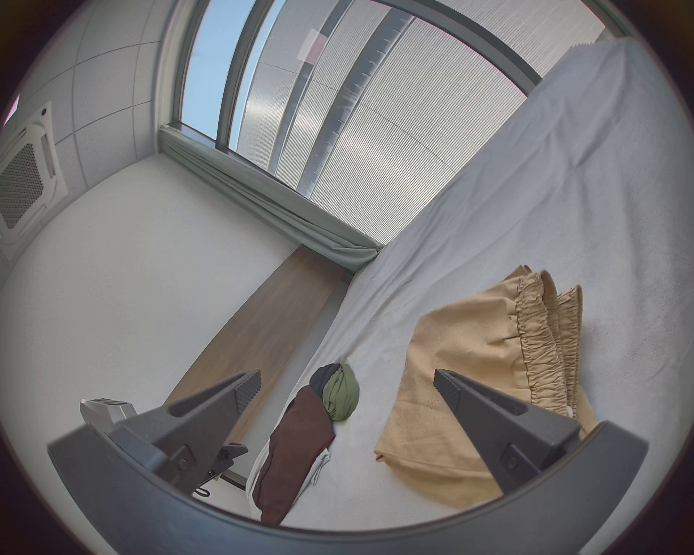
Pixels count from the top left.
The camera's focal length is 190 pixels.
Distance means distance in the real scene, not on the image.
### What's the as-the-crow-flies distance from the point at (238, 214) to the point at (294, 267)? No need to be exact.
0.67 meters.

### Looking at this photo, is the point at (294, 267) farther from the camera than the point at (419, 397)? (Y/N)
Y.

### i need the depth for the point at (296, 407)
No need to be exact.
0.47 meters.

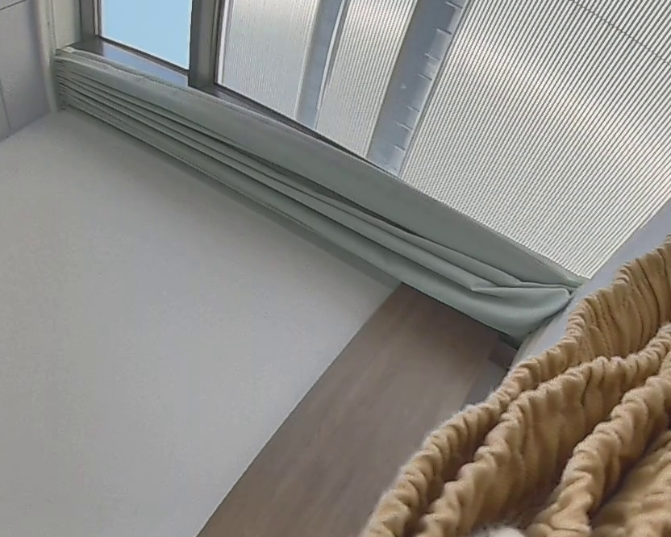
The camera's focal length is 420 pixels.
### What's the as-the-crow-flies distance from the point at (278, 89) to the point at (281, 157)? No need to be exact.
0.30 meters.

### Looking at this photo, is the point at (299, 300) farther from the camera than the point at (276, 530)? (Y/N)
Y.

### i need the depth for the point at (281, 157)
No need to be exact.
1.46 meters.

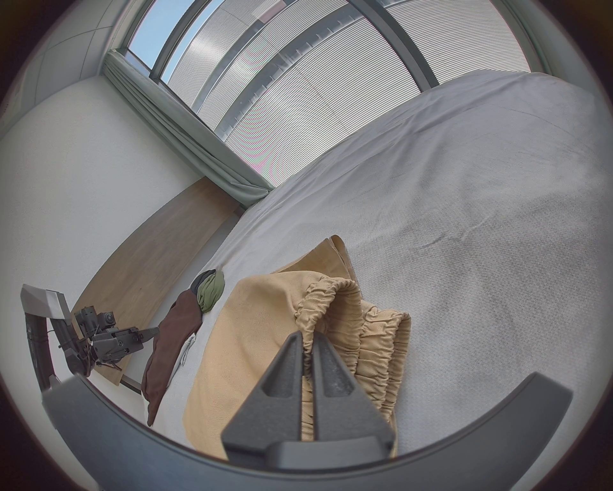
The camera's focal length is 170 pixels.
### What's the as-the-crow-flies distance from the point at (446, 258) to the point at (393, 123)? No need to be exact.
0.59 meters.

### Looking at this photo, is the point at (184, 272) farther from the camera than the point at (270, 235)? (Y/N)
Y.

### i need the depth for the point at (268, 218)
No need to be exact.
0.59 meters.

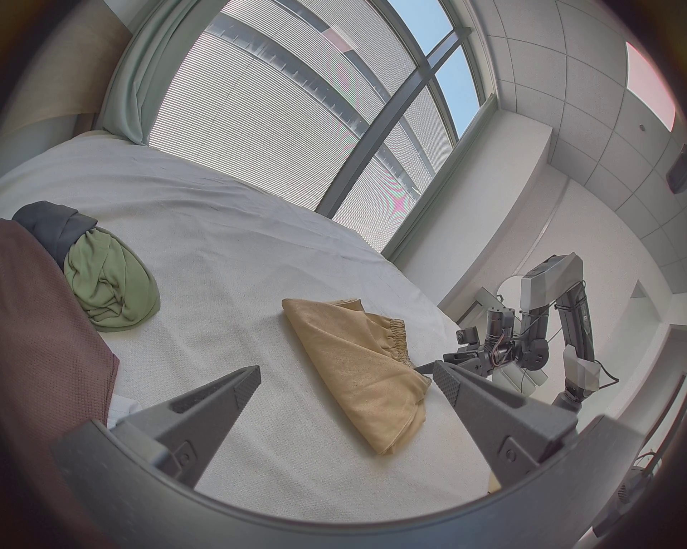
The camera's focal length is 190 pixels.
### What's the as-the-crow-flies distance from the point at (362, 253) to the point at (461, 274)? No need to be exact.
1.35 meters.

### Looking at this photo, is the point at (391, 202) farther from the camera than the point at (362, 253)? (Y/N)
Y.

### i need the depth for the point at (461, 274)
No need to be exact.
1.77 meters.

